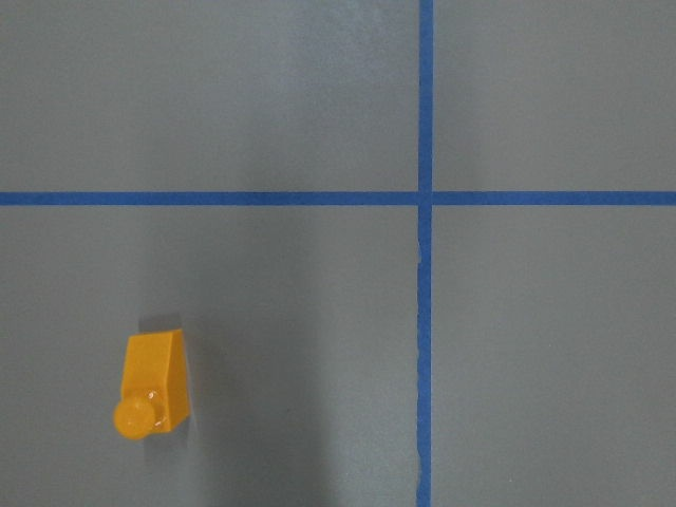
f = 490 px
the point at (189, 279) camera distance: 13.9 in
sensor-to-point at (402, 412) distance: 13.6 in
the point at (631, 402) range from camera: 13.4 in
